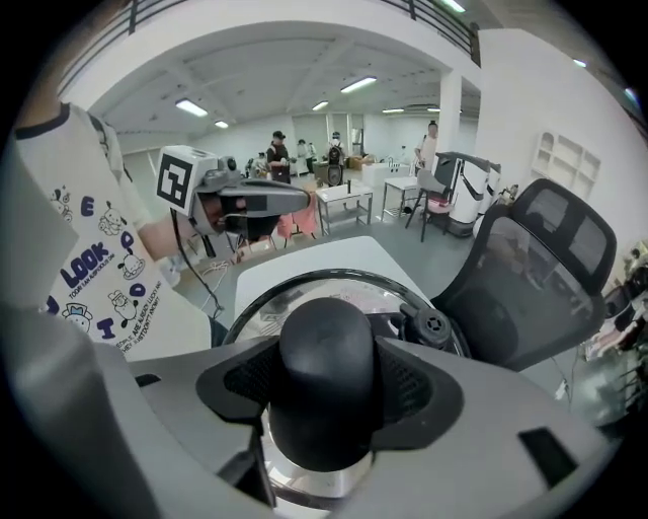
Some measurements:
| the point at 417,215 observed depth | 250.7 cm |
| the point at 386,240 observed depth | 207.4 cm |
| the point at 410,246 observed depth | 193.7 cm |
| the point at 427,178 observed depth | 177.1 cm |
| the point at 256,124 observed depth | 395.1 cm |
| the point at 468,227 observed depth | 184.3 cm |
